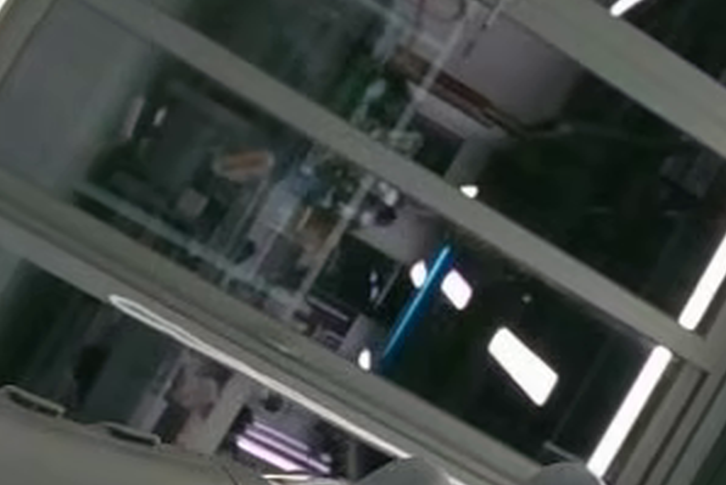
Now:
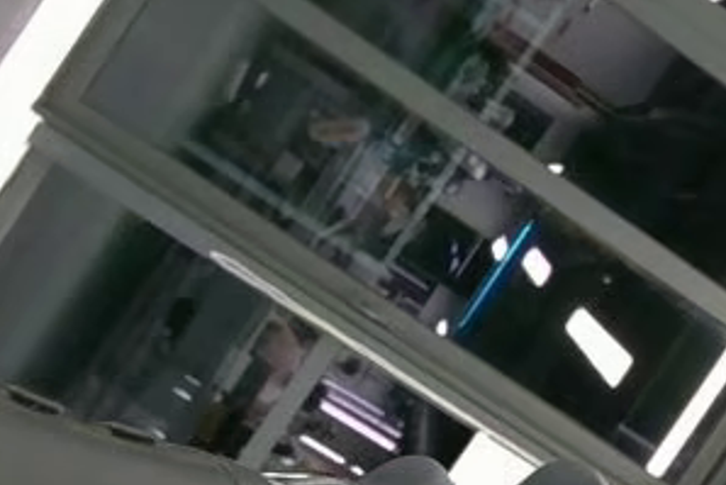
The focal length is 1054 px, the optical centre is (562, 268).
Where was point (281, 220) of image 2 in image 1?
[187, 259]
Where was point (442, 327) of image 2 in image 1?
[364, 358]
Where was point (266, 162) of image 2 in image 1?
[169, 200]
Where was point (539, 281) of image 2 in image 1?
[460, 304]
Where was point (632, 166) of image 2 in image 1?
[542, 182]
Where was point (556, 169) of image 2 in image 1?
[470, 191]
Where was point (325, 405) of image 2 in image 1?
[247, 446]
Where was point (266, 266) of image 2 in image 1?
[173, 308]
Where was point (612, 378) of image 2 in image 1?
[538, 397]
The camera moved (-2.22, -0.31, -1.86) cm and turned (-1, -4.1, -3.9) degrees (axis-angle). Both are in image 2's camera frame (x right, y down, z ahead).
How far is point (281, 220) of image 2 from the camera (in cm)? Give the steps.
In image 1: (187, 259)
Lens distortion: small
Corrected for the turn = (187, 259) rotated by (1, 4.1, 3.9) degrees = (272, 219)
Shift in x = 272 − 281 = -9 px, too small to triangulate
Depth ≈ 285.2 cm
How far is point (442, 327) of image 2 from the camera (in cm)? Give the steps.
In image 1: (364, 358)
Lens distortion: small
Corrected for the turn = (364, 358) rotated by (1, 4.1, 3.9) degrees = (436, 328)
Shift in x = 436 − 442 = -6 px, too small to triangulate
Depth ≈ 294.4 cm
